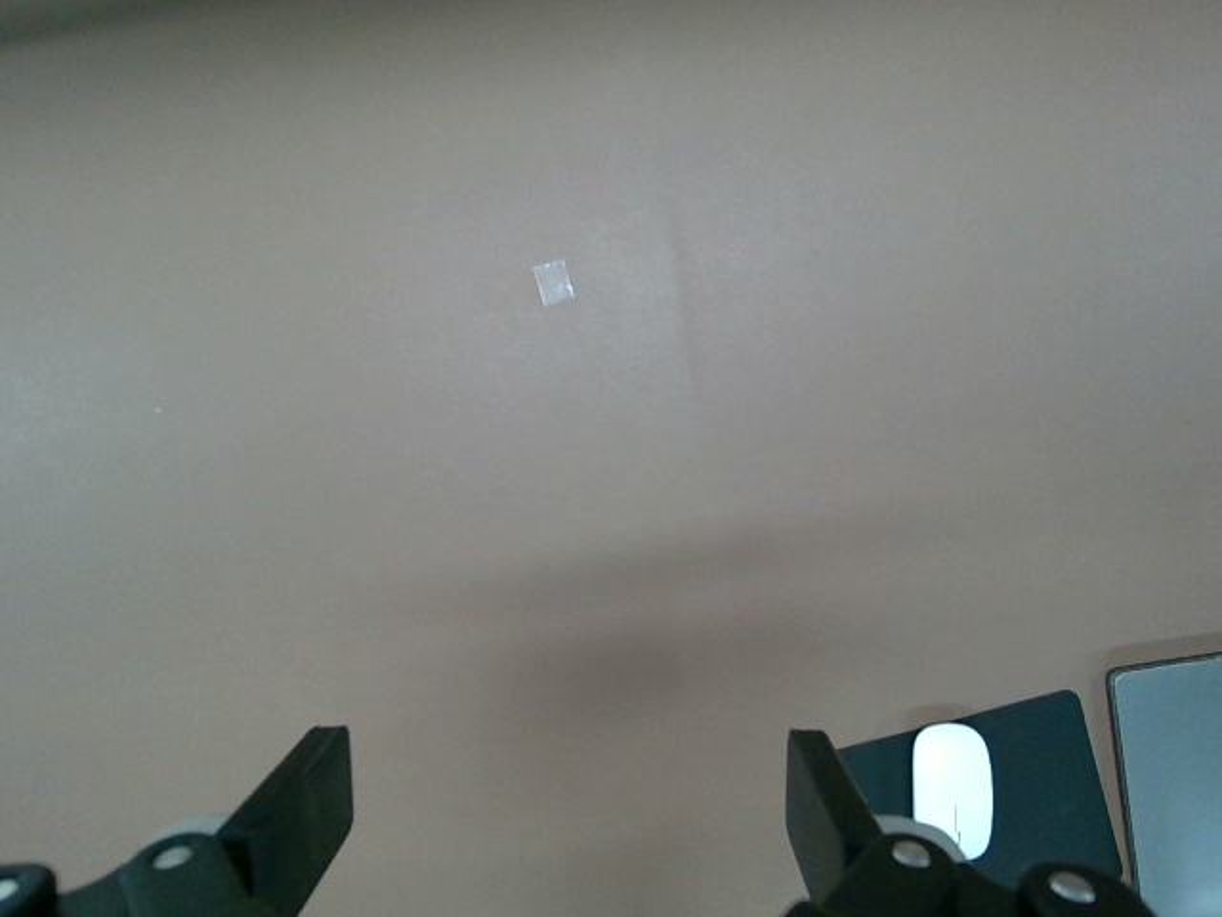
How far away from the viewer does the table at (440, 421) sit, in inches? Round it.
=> Estimated at 22 inches.
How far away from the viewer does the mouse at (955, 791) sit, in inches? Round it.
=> Estimated at 22 inches.
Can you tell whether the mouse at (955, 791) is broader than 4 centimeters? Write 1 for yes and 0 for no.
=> 1
